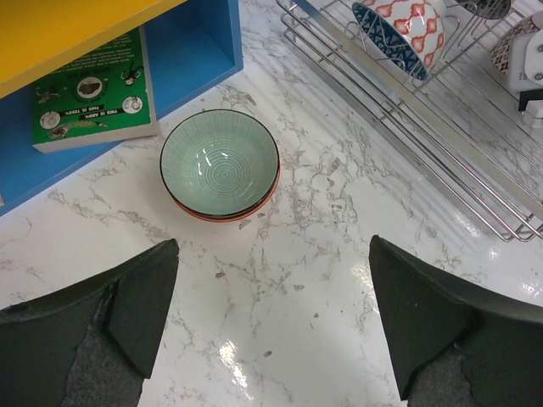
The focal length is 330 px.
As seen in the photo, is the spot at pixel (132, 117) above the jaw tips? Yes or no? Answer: Yes
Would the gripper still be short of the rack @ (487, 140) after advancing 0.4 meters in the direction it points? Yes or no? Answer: No
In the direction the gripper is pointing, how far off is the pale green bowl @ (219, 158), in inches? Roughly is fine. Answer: 7 inches
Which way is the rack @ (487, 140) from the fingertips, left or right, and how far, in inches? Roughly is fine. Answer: 11 inches to the right
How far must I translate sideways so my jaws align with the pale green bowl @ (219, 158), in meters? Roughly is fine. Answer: 0.06 meters to the left
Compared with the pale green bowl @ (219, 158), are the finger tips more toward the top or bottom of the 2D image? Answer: Bottom
